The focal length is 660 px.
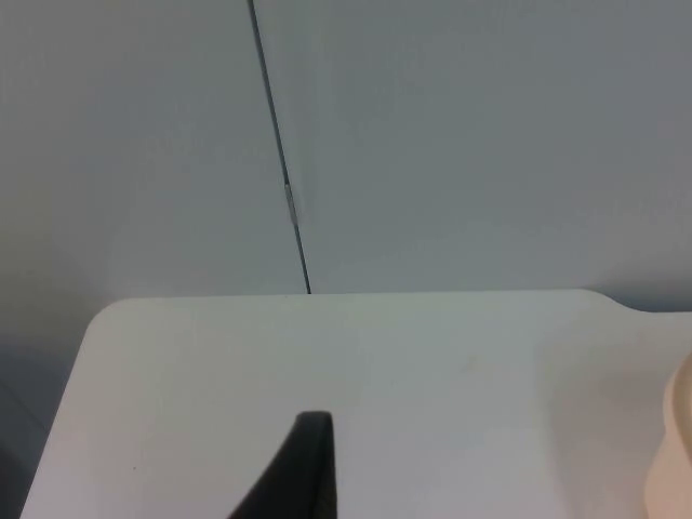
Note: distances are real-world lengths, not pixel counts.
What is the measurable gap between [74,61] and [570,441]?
465 mm

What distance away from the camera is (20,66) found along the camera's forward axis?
46.6cm

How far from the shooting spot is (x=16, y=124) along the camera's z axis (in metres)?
0.505

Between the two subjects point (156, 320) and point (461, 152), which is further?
point (156, 320)

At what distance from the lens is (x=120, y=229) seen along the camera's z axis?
59.1cm

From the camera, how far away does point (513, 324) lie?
611mm

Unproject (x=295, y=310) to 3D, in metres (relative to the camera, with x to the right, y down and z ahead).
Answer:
(-0.053, 0.038, 0.639)

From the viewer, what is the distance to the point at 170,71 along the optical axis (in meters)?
0.465

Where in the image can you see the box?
(677, 449)

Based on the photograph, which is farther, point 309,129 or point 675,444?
point 309,129

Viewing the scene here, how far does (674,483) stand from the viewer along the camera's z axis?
42.4 cm

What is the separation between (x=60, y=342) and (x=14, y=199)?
214mm

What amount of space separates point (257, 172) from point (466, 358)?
9.58 inches

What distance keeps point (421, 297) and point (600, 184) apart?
7.63 inches

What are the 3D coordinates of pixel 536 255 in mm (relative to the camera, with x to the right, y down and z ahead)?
(169, -14, 601)

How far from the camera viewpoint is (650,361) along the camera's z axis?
575mm

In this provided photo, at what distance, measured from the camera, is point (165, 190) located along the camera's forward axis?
1.816ft

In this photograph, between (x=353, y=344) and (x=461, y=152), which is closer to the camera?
(x=461, y=152)
